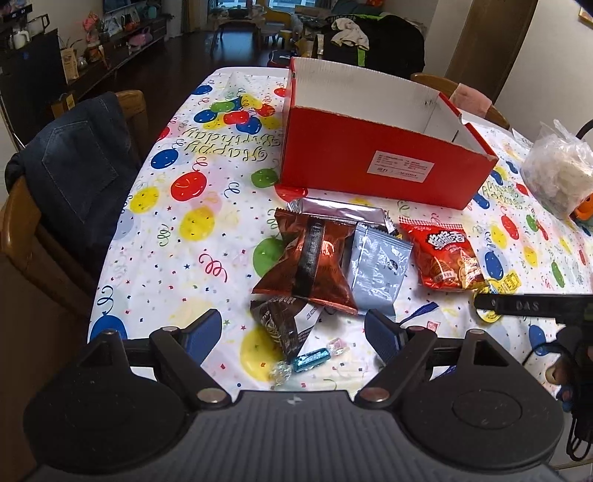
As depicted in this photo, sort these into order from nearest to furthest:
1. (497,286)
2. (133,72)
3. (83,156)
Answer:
(497,286), (83,156), (133,72)

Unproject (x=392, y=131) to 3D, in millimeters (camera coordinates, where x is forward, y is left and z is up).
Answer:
(262, -104, 122)

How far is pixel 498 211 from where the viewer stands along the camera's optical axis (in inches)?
15.20

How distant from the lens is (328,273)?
0.223 metres

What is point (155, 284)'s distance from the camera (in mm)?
241

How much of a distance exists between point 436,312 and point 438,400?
22.4 cm

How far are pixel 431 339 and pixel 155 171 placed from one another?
0.363 m

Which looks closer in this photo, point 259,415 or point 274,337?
point 259,415

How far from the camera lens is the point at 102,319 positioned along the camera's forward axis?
210mm

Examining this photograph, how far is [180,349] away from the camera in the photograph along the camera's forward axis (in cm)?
8.0

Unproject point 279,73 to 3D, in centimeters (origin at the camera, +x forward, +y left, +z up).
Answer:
(57.4, 3.4, 41.8)

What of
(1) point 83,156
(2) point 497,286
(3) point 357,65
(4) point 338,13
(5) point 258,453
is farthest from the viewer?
(4) point 338,13

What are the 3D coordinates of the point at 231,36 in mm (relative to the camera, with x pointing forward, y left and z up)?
(3162, 929, 3120)

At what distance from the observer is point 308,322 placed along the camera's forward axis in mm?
208

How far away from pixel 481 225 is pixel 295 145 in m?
0.306

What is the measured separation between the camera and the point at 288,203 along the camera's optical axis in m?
0.317

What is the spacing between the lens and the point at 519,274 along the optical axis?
0.311 m

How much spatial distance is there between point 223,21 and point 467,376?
143.26 inches

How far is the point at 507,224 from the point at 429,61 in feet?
7.099

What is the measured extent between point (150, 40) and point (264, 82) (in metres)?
3.673

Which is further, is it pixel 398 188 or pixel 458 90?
pixel 458 90

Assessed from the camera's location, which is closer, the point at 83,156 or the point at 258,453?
the point at 258,453

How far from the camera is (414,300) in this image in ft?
0.878
